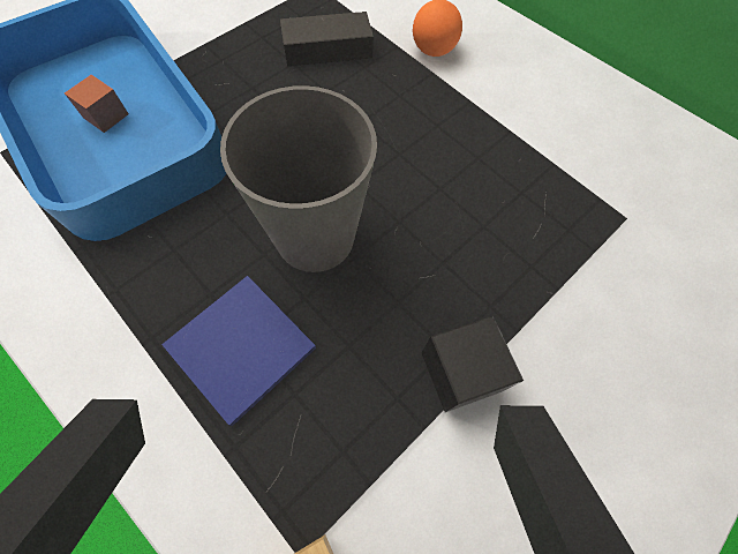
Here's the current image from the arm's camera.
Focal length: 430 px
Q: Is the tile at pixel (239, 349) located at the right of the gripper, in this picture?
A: no
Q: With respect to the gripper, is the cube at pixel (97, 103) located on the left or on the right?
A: I'd say left.
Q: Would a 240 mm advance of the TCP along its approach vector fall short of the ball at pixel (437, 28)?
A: yes
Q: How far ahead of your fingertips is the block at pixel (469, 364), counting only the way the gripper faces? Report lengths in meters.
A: 0.141 m along the approach axis.
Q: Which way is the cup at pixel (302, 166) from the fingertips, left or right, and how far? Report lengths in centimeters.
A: About 3.6 cm left, I think.
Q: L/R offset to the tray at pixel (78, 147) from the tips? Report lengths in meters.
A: 0.242 m left, roughly.
